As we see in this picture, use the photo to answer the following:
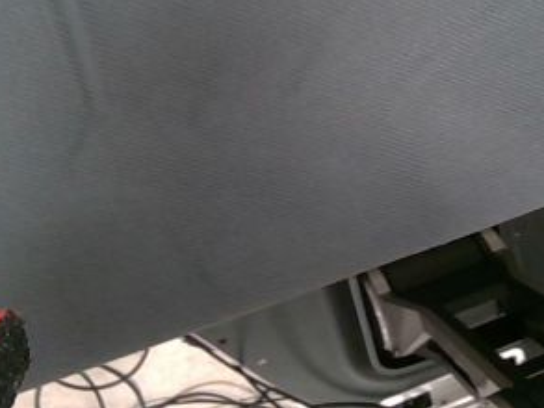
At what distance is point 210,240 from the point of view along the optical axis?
184 mm

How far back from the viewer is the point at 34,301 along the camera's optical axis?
18.1 cm

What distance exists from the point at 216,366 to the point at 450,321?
1.937 ft

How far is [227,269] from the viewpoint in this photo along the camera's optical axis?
7.41 inches

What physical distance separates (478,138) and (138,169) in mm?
88

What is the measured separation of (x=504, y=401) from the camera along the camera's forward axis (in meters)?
0.487

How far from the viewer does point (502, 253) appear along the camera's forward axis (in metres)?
0.808

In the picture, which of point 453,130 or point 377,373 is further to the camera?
point 377,373

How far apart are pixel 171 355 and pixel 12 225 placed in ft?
3.370

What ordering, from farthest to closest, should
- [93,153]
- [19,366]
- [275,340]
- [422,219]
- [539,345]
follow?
[275,340], [539,345], [422,219], [93,153], [19,366]

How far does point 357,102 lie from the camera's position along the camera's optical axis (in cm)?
17.7

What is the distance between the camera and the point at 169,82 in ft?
0.543

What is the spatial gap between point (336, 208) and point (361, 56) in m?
0.040

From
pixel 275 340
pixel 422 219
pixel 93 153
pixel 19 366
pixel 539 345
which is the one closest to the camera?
pixel 19 366

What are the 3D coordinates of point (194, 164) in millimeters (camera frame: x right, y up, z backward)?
(-18, 10, -175)

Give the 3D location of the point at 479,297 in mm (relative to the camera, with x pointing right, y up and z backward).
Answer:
(222, -100, -761)

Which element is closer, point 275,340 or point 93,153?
point 93,153

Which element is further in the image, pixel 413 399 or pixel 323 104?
pixel 413 399

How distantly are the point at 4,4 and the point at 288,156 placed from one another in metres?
0.072

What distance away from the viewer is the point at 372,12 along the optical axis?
0.168 m

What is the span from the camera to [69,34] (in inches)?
6.17

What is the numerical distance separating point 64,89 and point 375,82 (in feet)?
0.239

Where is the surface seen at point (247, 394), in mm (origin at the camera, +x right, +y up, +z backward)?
(-39, -318, -1224)
